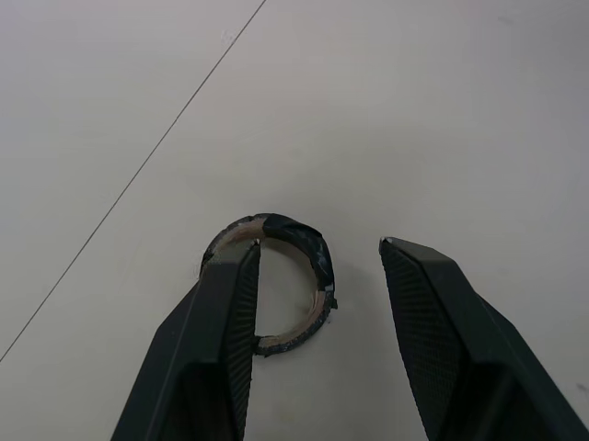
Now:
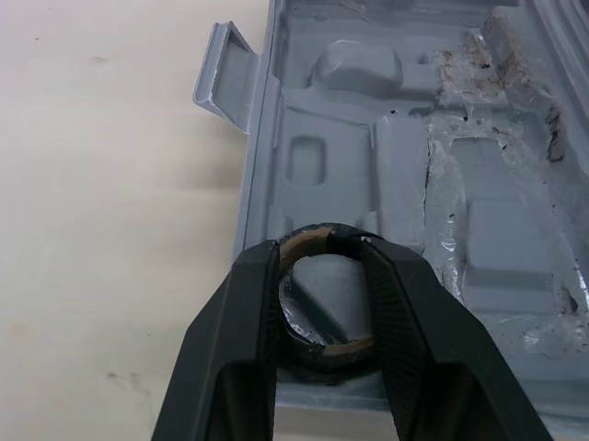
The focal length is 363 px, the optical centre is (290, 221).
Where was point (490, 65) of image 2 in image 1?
out of view
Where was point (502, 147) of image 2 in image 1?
out of view
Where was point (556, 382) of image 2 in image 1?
out of view
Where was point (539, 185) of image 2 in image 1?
out of view
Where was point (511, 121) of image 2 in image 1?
out of view
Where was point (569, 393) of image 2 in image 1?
out of view
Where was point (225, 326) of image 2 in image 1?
on the gripper
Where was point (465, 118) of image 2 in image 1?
out of view
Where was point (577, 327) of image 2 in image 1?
out of view
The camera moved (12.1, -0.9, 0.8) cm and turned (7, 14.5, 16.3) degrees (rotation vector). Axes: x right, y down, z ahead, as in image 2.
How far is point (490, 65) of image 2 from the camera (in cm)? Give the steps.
Match in image 1: out of view, so can't triangulate
Depth by eye ≈ 15.7 cm
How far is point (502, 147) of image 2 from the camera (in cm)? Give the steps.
Match in image 1: out of view, so can't triangulate
Depth by eye ≈ 13.8 cm
